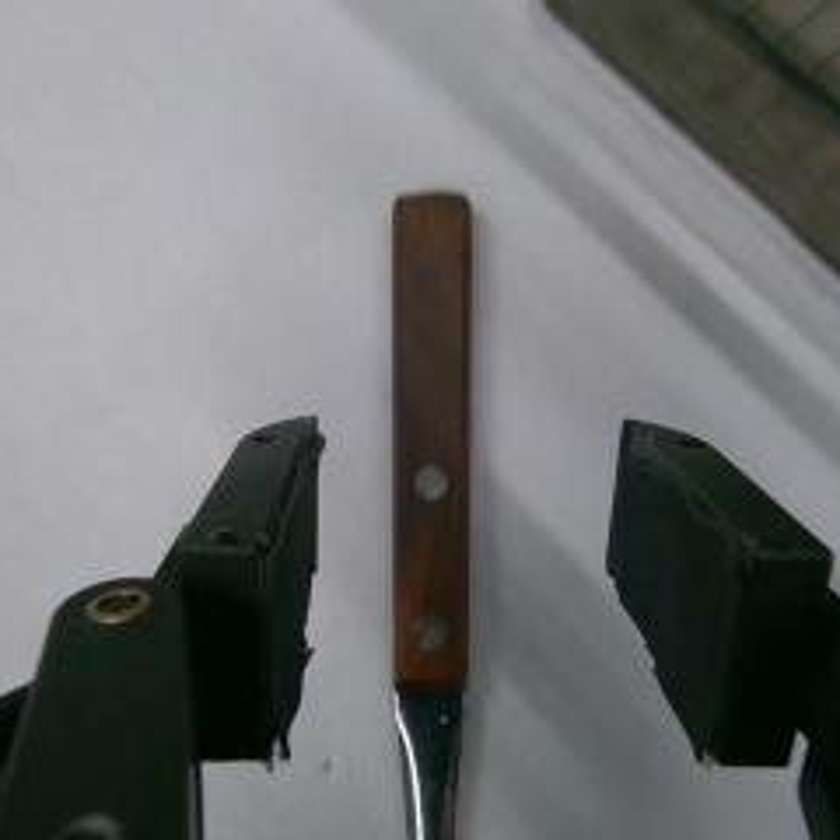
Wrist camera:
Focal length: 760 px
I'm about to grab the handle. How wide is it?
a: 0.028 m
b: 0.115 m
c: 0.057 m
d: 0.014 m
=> d
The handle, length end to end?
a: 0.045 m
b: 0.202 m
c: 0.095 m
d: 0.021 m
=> c
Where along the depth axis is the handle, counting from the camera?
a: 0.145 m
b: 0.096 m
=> a
